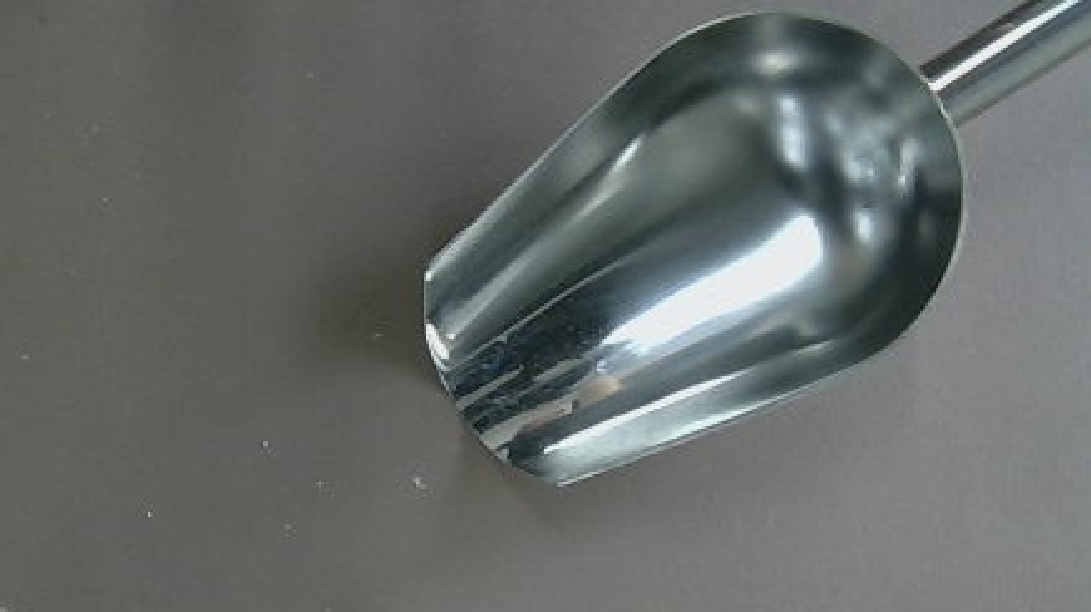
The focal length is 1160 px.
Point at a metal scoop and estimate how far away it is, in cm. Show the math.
Location: (711, 234)
Edges: (736, 16), (952, 257)
Apparent size = sqrt((952 - 736)^2 + (257 - 16)^2) = 324 px
True size ≈ 8.4 cm
Depth = focal length * true size / apparent size = 1160 * 8.4 / 324 = 30.1 cm
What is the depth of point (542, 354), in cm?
31.8
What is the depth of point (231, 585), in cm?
32.8
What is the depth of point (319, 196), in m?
0.334
